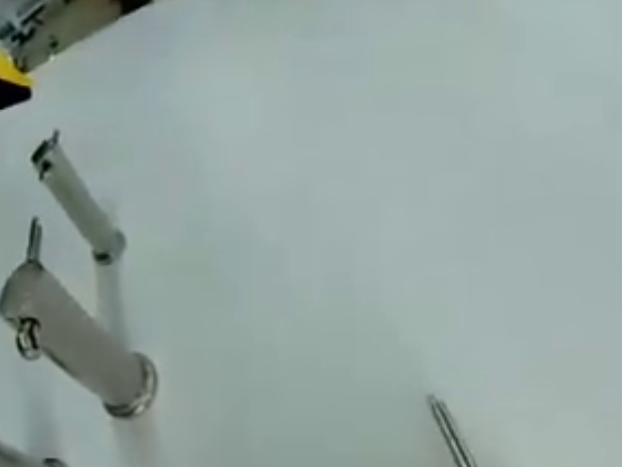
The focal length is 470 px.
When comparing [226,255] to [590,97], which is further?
[590,97]

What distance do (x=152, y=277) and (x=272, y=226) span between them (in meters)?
0.056

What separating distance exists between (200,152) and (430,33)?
0.167 meters

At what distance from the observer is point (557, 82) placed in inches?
8.94

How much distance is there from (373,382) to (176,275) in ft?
0.311

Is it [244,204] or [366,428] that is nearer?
[366,428]

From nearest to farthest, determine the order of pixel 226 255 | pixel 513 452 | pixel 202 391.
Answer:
pixel 513 452 → pixel 202 391 → pixel 226 255

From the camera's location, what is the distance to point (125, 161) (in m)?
0.256

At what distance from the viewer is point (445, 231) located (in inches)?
6.73

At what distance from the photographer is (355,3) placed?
0.345 metres

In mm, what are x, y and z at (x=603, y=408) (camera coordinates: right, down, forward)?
(86, 53, 112)

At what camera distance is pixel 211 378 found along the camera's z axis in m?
0.152

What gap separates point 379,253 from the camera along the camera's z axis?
17.1 centimetres

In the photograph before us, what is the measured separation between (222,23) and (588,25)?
29.5 cm

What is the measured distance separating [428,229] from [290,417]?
0.087 meters

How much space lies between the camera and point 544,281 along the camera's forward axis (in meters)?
0.146

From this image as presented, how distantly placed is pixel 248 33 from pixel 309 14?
50mm

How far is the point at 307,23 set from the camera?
0.331m

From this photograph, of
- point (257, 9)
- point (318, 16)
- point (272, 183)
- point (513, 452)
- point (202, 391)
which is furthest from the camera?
point (257, 9)

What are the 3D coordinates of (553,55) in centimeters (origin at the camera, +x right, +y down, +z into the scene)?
(14.2, -11.8, 24.9)

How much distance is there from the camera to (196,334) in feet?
0.544

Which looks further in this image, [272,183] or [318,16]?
[318,16]

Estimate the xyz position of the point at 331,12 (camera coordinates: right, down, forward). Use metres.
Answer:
(0.005, -0.174, 0.340)
